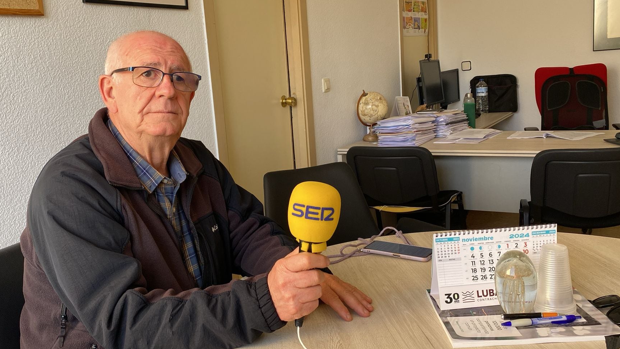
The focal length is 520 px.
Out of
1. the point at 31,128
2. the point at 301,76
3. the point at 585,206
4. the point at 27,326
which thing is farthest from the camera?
the point at 301,76

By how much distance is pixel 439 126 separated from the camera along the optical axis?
3694 millimetres

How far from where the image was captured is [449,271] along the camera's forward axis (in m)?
1.12

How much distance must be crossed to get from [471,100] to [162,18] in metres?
2.96

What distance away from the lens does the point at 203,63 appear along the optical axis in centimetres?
249

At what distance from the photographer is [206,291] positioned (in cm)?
104

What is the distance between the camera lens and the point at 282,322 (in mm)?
979

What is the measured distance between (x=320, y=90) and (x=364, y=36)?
846 mm

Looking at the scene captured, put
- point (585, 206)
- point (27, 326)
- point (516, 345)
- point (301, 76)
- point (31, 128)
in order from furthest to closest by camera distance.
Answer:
point (301, 76) → point (585, 206) → point (31, 128) → point (27, 326) → point (516, 345)

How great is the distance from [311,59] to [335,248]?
201cm

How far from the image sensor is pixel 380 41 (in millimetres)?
4331

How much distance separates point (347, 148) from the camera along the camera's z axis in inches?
142

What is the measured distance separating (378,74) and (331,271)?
315 cm

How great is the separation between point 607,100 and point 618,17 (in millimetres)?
815

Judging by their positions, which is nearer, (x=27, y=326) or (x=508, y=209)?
(x=27, y=326)

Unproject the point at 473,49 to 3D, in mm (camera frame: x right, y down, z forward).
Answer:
(1831, -1398, 5827)

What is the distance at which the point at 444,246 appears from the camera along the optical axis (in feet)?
3.70

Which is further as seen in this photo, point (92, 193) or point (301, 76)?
point (301, 76)

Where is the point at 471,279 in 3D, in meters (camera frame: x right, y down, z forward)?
(0.35, 0.23, 1.12)

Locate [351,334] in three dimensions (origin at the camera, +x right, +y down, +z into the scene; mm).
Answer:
(84, 326, 1056)

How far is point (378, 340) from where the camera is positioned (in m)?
1.02

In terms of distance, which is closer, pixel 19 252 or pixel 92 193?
pixel 92 193

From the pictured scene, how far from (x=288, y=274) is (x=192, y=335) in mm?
226
